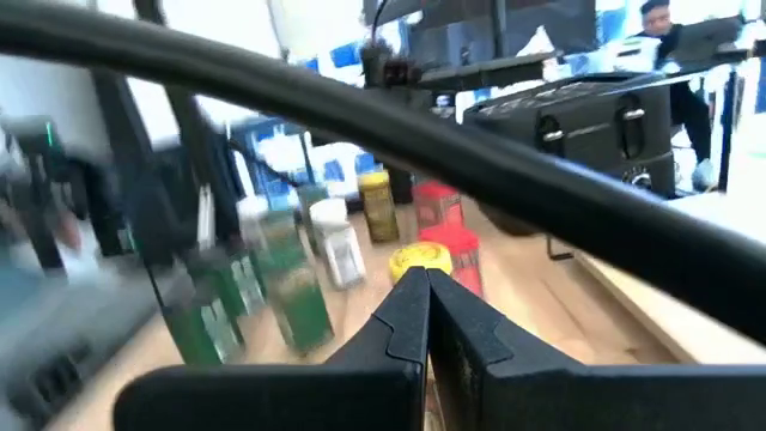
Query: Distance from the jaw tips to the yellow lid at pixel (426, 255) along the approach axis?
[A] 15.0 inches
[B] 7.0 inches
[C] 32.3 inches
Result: [B]
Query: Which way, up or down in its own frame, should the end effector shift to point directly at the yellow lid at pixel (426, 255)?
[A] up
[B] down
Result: [B]
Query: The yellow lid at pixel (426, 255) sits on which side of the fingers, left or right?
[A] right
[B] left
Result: [A]
